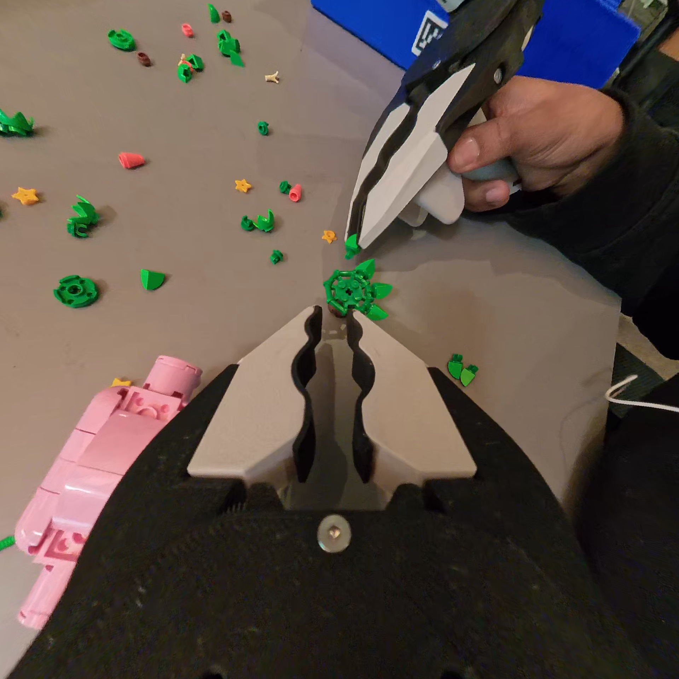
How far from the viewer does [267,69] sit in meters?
0.237

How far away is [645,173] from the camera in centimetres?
20.0

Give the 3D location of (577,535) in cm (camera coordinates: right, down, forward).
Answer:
(13.2, 10.9, 15.8)

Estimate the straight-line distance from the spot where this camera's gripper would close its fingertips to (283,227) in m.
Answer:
0.079

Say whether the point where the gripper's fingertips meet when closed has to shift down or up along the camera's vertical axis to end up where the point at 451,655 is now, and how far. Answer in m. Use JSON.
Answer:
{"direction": "down", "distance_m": 0.057}

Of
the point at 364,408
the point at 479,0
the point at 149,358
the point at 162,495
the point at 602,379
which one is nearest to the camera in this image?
the point at 162,495

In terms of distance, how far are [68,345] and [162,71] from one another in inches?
8.17

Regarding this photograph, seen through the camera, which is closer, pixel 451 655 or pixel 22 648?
pixel 451 655

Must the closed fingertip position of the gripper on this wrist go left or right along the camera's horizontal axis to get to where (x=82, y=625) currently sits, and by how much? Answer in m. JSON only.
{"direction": "left", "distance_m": 0.039}

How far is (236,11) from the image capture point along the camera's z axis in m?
0.252

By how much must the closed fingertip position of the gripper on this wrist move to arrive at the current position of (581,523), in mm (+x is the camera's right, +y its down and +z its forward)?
(137, 119, 9)

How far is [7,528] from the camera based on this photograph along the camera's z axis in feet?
0.349

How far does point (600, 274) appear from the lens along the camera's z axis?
0.844ft

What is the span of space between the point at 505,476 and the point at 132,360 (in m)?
0.157

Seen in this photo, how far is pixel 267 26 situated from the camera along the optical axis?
25.6 cm

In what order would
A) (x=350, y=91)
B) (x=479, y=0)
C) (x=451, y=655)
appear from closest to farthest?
(x=451, y=655), (x=479, y=0), (x=350, y=91)

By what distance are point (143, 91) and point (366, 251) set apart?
0.612ft

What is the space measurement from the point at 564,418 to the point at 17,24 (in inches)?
17.59

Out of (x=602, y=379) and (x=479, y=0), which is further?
(x=602, y=379)

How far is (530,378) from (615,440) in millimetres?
59

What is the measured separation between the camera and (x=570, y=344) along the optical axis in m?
0.225

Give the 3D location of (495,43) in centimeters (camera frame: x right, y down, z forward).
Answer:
(7.6, -14.4, 13.8)

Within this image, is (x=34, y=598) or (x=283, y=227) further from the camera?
(x=283, y=227)

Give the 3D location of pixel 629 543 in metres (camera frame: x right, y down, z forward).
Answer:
(0.144, 0.101, 0.141)

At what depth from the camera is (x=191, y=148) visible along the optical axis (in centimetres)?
18.9

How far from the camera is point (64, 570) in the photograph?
7.5cm

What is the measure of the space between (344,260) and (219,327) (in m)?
0.091
